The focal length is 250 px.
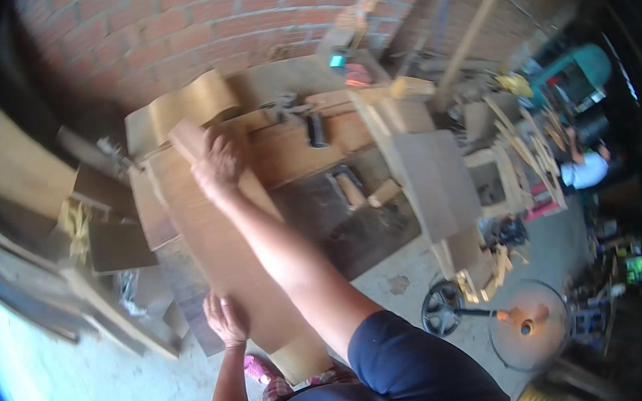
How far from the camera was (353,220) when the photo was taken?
59.2 cm

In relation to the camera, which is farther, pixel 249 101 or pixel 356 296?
pixel 249 101

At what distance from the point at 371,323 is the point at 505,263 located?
1.97 meters

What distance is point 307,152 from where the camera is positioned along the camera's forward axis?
592 mm

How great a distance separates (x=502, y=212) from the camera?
1489 millimetres

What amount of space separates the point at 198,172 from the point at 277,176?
0.641 ft

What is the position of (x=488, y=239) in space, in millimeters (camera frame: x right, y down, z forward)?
(1437, 325, 1733)

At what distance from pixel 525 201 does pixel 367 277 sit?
1.14 meters

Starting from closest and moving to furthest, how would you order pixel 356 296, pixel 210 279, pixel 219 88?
pixel 356 296
pixel 210 279
pixel 219 88

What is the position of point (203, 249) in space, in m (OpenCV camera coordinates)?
(-0.227, 0.092, 0.427)

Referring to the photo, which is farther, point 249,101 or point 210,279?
point 249,101

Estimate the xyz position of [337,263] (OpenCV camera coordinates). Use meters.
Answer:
(0.038, 0.144, 0.550)

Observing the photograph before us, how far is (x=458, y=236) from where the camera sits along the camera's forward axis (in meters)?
0.60

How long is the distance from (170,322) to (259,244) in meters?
0.99

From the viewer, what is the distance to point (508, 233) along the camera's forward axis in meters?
1.62

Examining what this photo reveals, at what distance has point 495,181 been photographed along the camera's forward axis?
1814 mm

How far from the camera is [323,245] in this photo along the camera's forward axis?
0.56m

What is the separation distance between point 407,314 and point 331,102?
126.3 cm

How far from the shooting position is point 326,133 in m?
0.62

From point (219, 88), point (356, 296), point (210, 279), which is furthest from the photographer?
point (219, 88)

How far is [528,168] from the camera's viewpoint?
3.601 ft

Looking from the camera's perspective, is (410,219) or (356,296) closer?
(356,296)

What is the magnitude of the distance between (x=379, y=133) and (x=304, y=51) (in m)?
0.74
